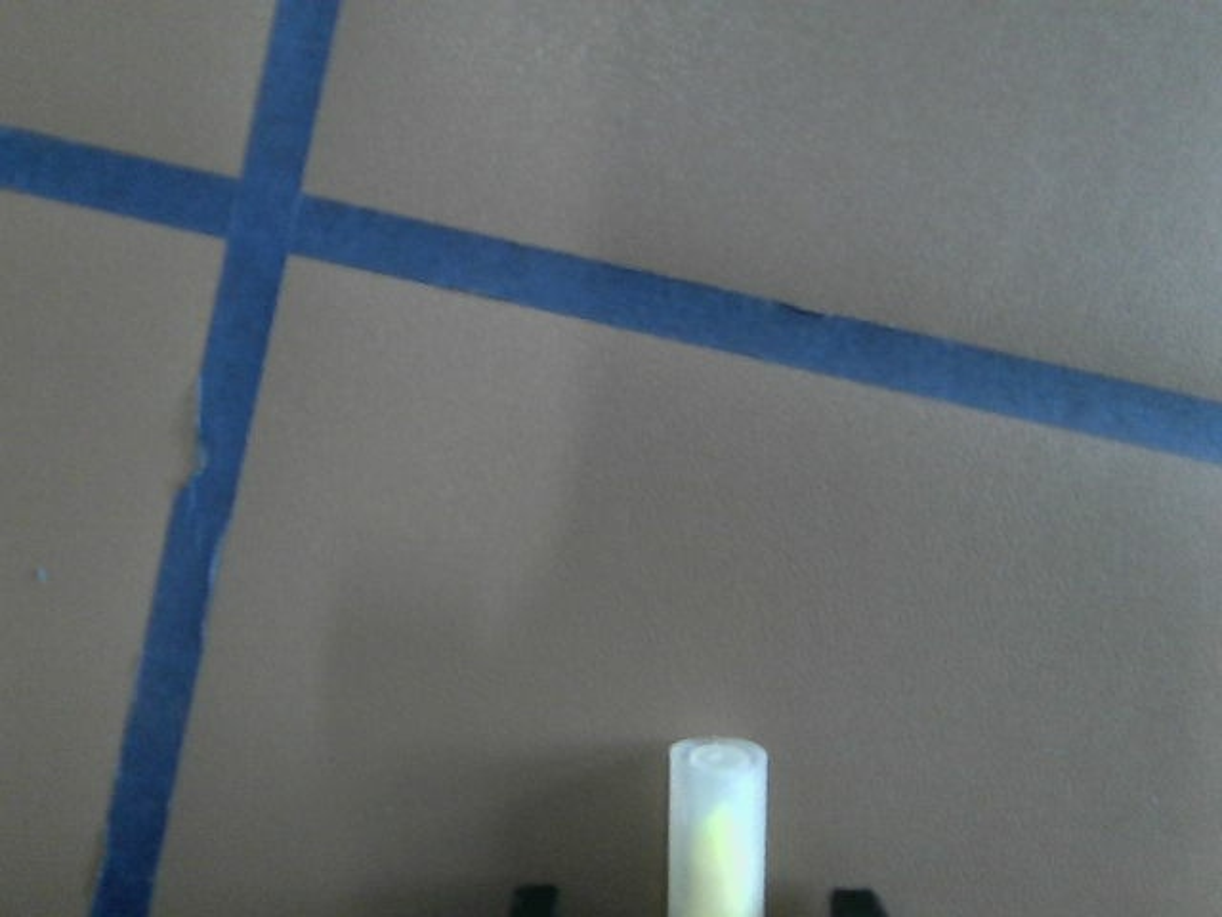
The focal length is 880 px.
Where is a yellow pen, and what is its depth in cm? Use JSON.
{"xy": [722, 822], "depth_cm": 14.4}
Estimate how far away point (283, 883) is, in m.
0.15
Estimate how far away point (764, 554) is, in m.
0.15
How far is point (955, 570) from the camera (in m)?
0.15
